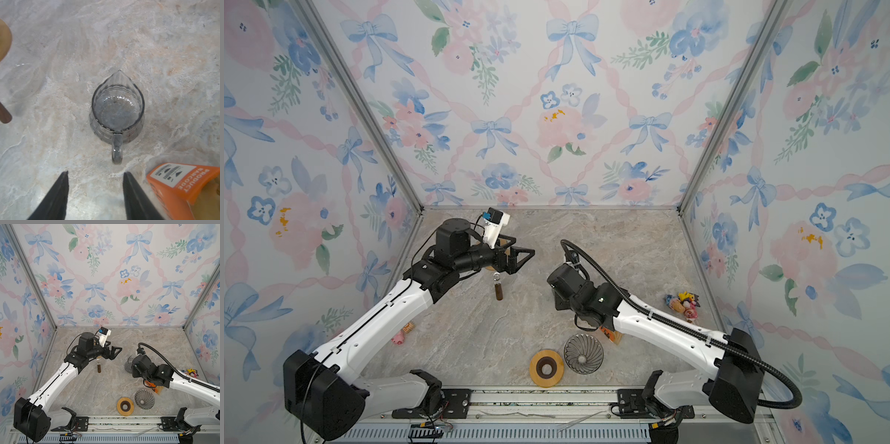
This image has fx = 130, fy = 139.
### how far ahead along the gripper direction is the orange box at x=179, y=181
Along the tool axis, the orange box at x=179, y=181 sits beyond the tool tip by 3.7 centimetres.

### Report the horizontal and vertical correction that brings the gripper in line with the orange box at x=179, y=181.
Aligning the claw with the orange box at x=179, y=181 in the gripper's frame takes 10.5 centimetres right and 6.1 centimetres down.

